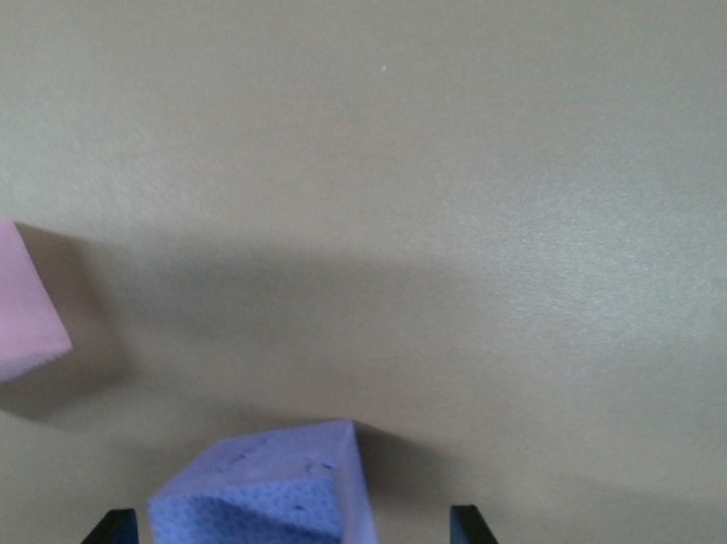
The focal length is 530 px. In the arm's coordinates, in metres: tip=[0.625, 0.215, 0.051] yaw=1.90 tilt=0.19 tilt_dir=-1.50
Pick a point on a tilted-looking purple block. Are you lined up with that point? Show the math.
Tilted-looking purple block: at (266, 539)
Where the gripper would land: (296, 514)
Error right in the picture ≈ -0.007 m
Error up in the picture ≈ -0.006 m
Picture right, in the arm's axes = (cos(yaw), sin(yaw)) = (cos(1.90), sin(1.90)) = (-0.323, 0.946)
Picture up, in the arm's axes = (-sin(yaw), cos(yaw)) = (-0.946, -0.323)
Move = error right × picture right + error up × picture up = -0.007 × (-0.323, 0.946) + (-0.006) × (-0.946, -0.323) = (0.008, -0.005) m
Goal = tip + move = (0.625, 0.215) + (0.008, -0.005) = (0.633, 0.210) m
Length of the move = √(0.008² + (-0.005)²) = 0.009 m
Lined up (within 0.02 m)? 0.009 < 0.02, so yes
